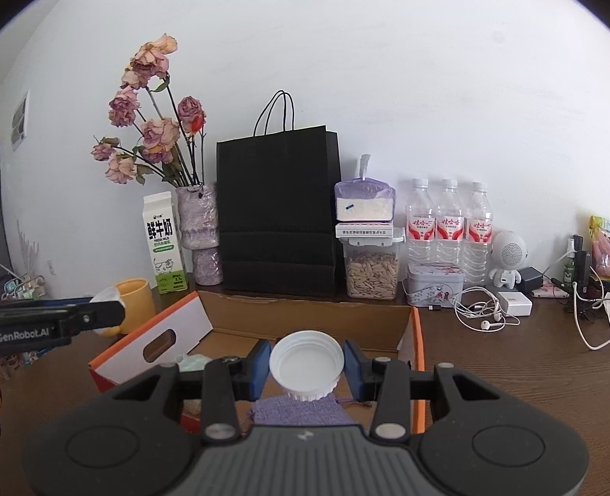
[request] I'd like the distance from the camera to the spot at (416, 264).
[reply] 53 cm.
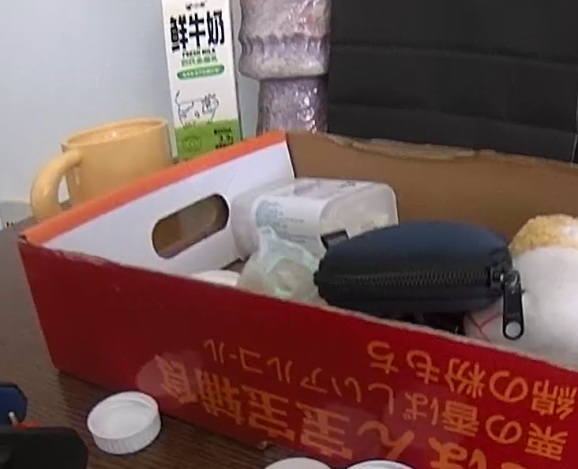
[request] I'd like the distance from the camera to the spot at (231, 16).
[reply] 62 cm.
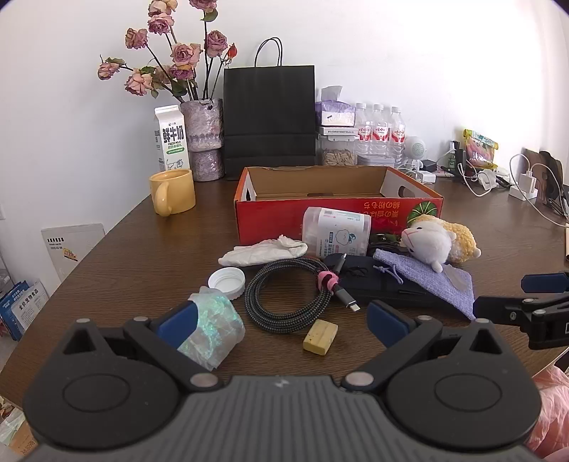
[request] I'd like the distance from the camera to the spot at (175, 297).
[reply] 29 cm.
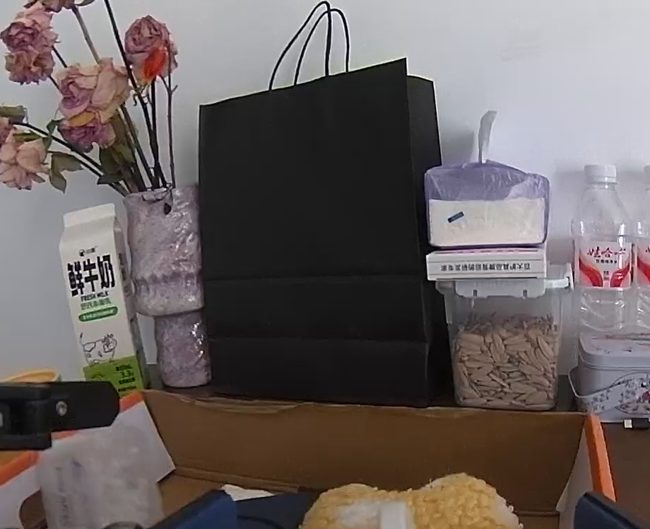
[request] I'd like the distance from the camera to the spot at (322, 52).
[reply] 59 cm.
